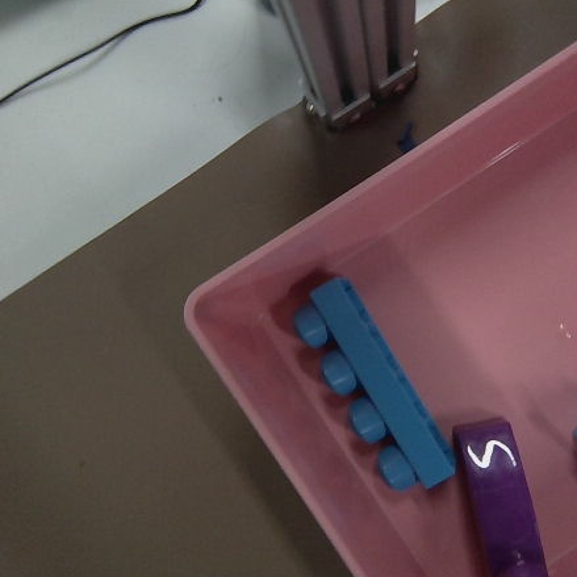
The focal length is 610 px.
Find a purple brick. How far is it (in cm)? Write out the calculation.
Location: (488, 452)
Edge pixels: (477, 523), (533, 509)
Size in the image = √((533 − 477)² + (523 − 509)²) = 58 px
Physical size ≈ 3.1 cm
Distance from the camera = focal length × physical size ÷ size in the image = 610 × 3.1 ÷ 58 = 32.6 cm
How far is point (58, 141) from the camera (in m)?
0.51
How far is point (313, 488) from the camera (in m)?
0.27
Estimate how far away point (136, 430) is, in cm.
37.7
